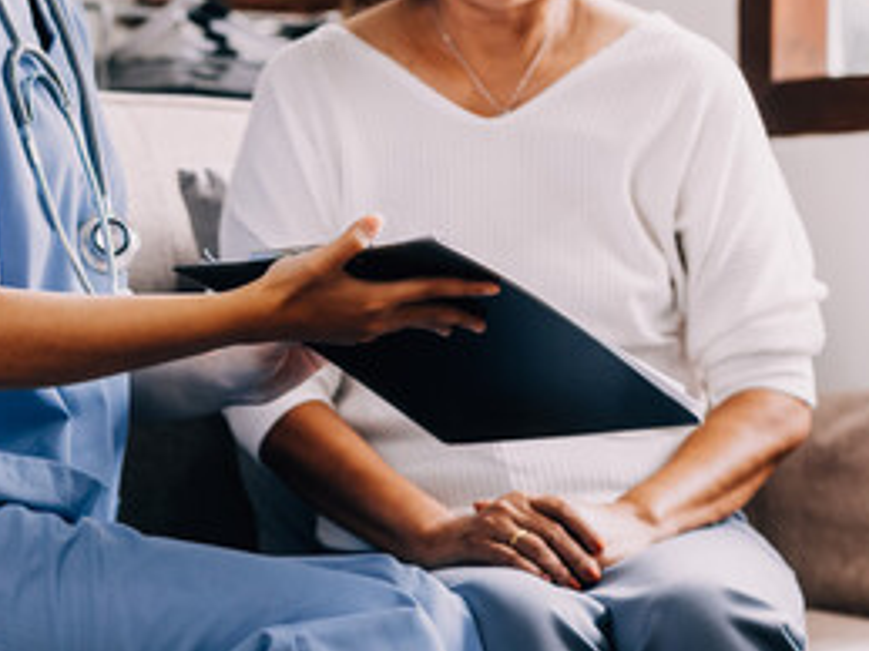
What depth would a depth sensor at the camera report for the white knit sweater seen at (558, 223)? Answer: about 226 cm
What depth does the camera see the dark clipboard seen at (484, 367) at? Answer: about 190 cm
What's the length of the vector from point (333, 407) to the white knit sweater seen at (558, 223)? Answer: about 24 cm
Camera-to-point (709, 454) range? Answer: about 221 cm
